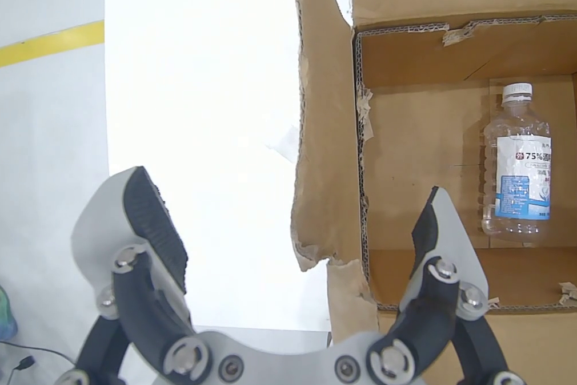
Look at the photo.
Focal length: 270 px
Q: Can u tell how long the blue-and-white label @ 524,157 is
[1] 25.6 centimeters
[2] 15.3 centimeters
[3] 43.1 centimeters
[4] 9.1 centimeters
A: [4] 9.1 centimeters
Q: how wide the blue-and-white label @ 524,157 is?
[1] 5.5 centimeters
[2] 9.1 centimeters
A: [1] 5.5 centimeters
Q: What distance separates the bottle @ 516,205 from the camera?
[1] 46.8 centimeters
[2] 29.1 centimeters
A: [2] 29.1 centimeters
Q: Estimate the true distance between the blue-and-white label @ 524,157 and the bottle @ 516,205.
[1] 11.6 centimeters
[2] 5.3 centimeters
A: [2] 5.3 centimeters
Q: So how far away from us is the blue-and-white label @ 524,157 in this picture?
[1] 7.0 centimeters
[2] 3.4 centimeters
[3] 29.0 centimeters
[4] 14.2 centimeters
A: [3] 29.0 centimeters
